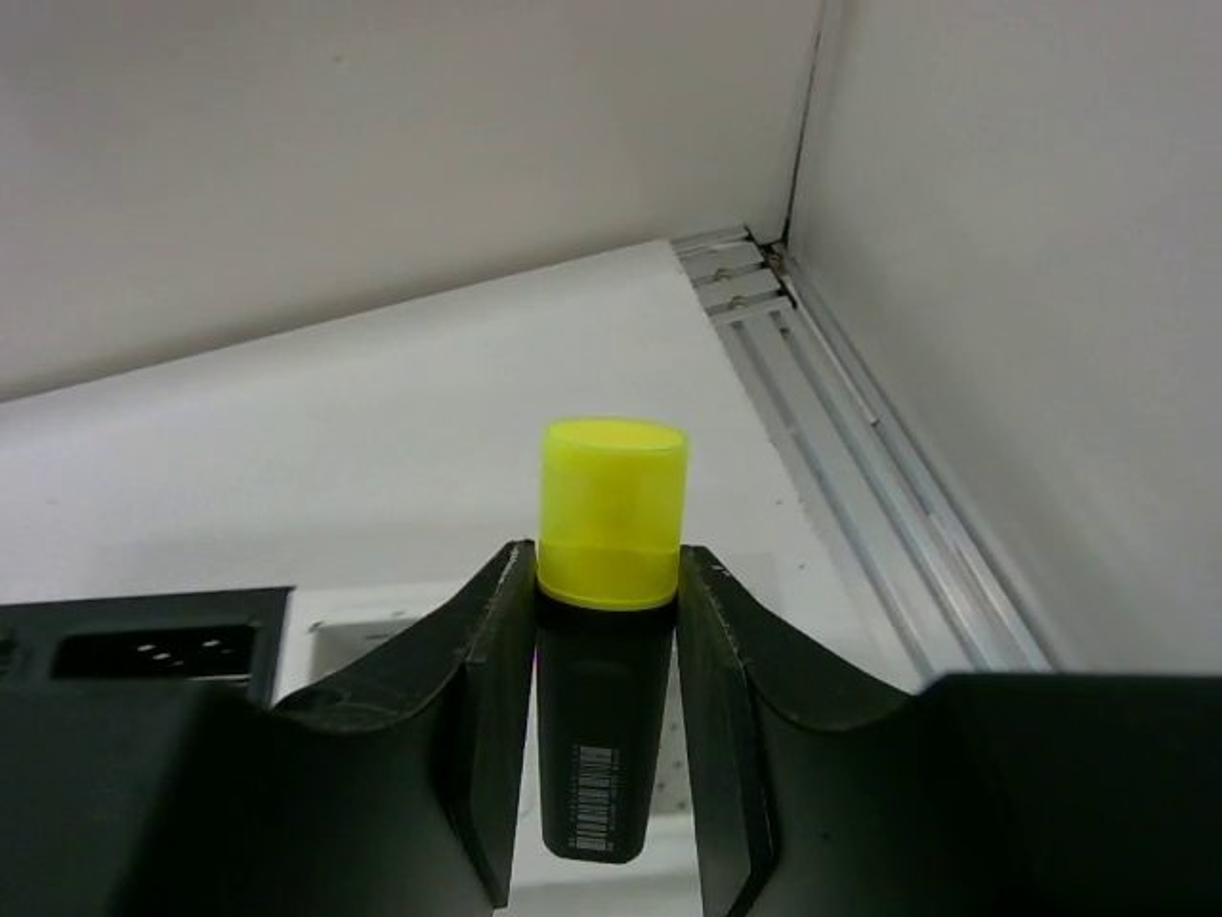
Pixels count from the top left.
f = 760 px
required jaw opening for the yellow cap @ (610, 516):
2.5 centimetres.
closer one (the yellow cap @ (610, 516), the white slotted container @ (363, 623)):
The yellow cap.
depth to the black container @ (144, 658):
29.6 centimetres.
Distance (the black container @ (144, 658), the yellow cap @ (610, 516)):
25.8 centimetres.
